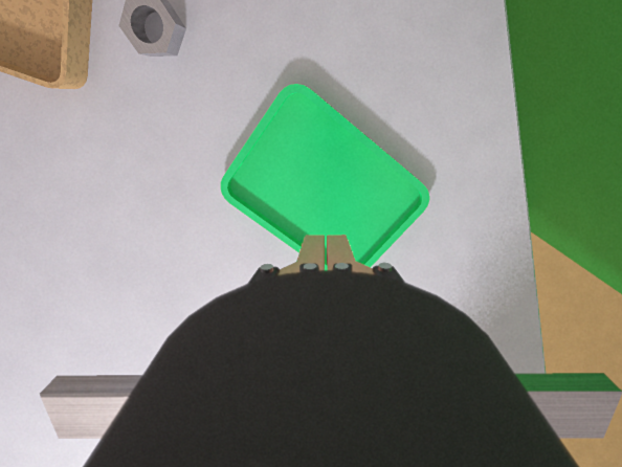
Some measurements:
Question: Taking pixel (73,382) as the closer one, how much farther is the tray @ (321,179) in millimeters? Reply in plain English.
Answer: Looks like 186 mm.

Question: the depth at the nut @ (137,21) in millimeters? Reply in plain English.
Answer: Maybe 225 mm.

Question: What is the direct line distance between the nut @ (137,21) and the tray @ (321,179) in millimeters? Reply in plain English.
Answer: It's about 159 mm.

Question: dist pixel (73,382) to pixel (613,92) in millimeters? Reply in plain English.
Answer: My estimate is 818 mm.

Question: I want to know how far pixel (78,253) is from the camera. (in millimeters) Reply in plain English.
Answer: 304 mm.

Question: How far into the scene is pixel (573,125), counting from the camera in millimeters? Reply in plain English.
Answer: I'd estimate 704 mm.

